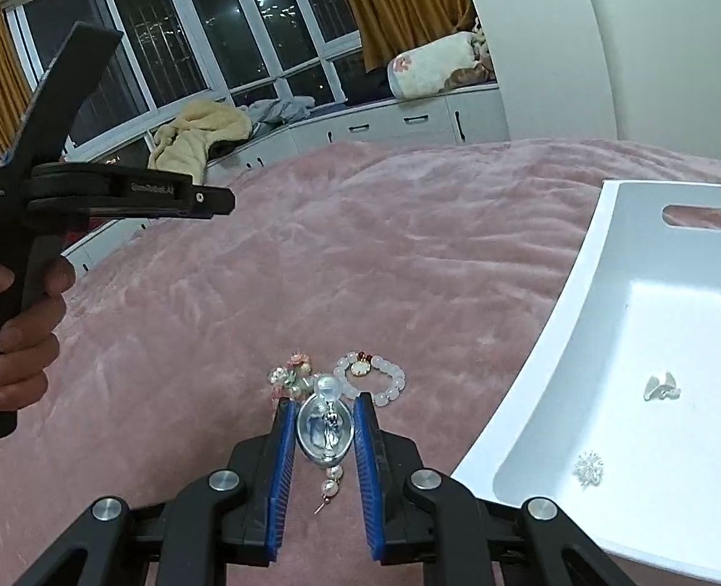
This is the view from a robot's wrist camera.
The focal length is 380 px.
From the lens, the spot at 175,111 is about 214.9 cm away.
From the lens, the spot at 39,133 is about 11.0 cm away.
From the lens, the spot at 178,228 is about 96.7 cm away.
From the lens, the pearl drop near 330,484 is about 23.7 cm away.
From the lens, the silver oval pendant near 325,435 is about 11.1 cm away.
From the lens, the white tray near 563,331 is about 16.1 cm away.
